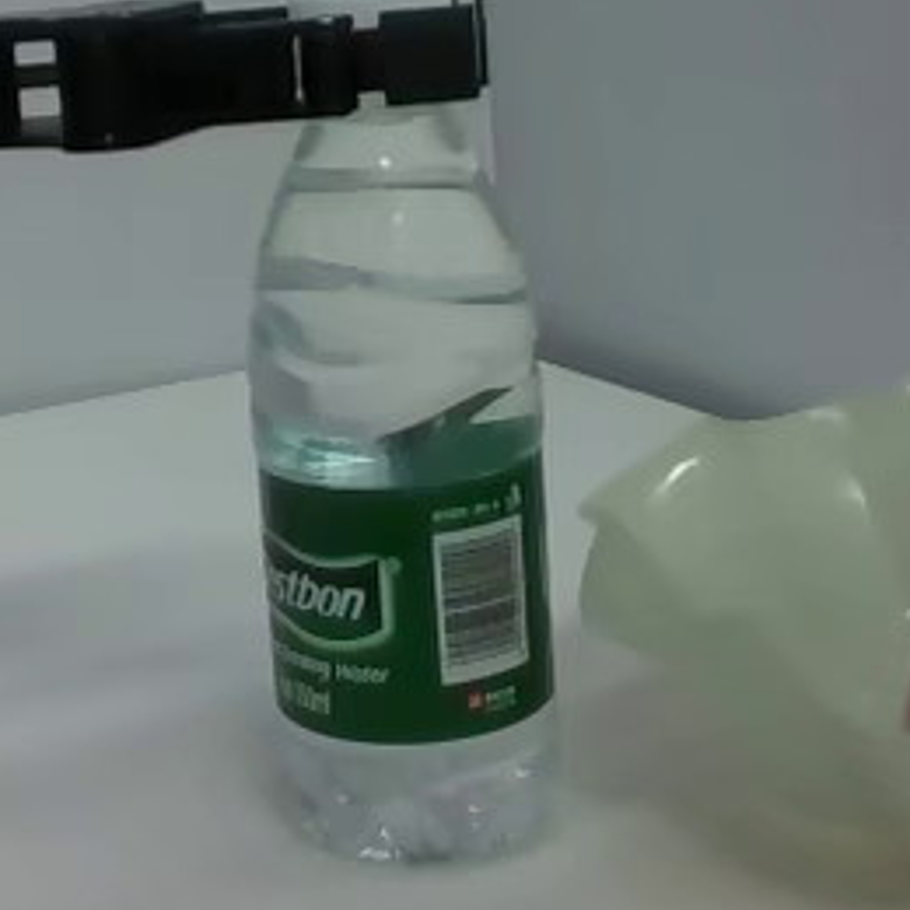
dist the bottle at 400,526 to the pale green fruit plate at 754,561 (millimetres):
125
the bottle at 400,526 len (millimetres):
153
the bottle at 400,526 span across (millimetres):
57
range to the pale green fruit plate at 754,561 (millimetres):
502
